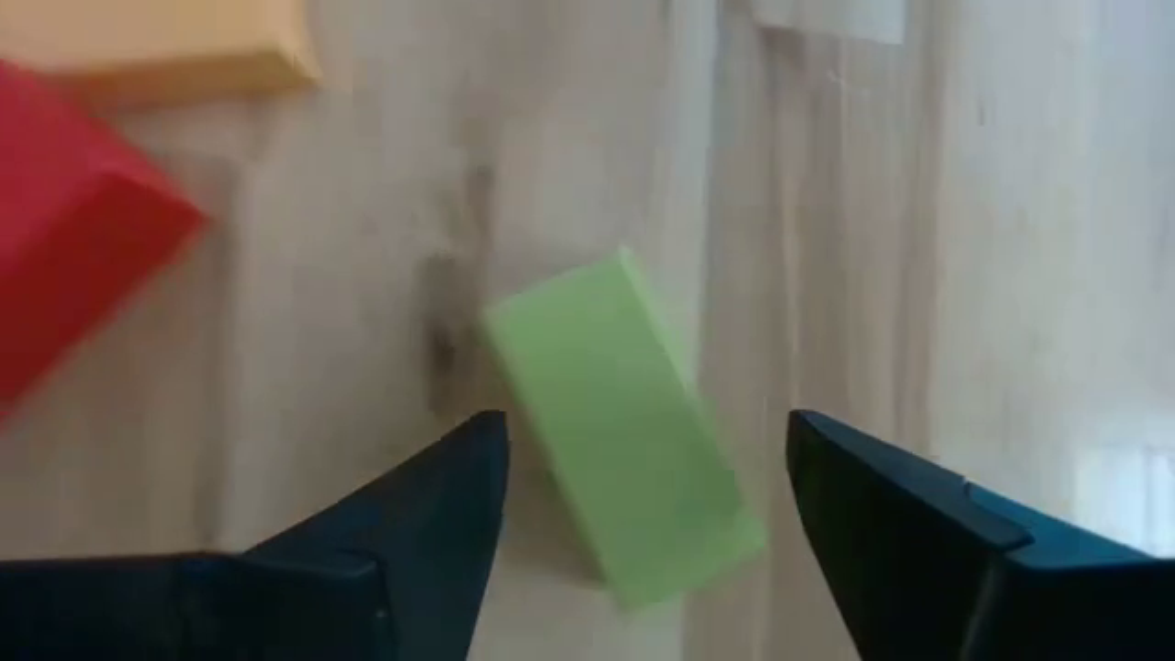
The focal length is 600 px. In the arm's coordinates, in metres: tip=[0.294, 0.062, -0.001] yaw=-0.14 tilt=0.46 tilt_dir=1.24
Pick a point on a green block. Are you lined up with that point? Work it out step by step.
Green block: at (621, 426)
Spot straight below the gripper: (656, 433)
Error right in the image ≈ -0.006 m
Error up in the image ≈ 0.002 m
Image right, in the arm's axes = (cos(yaw), sin(yaw)) = (cos(-0.14), sin(-0.14)) = (0.990, -0.140)
Image up, in the arm's axes = (-sin(yaw), cos(yaw)) = (0.140, 0.990)
Move = error right * image right + error up * image up = -0.006 * (0.990, -0.140) + 0.002 * (0.140, 0.990) = (-0.006, 0.003) m
Target = tip + move = (0.294, 0.062) + (-0.006, 0.003) = (0.288, 0.065) m
Length of the move = sqrt((-0.006)^2 + 0.003^2) = 0.007 m
Lined up (within 0.02 m)? 0.007 < 0.02, so yes
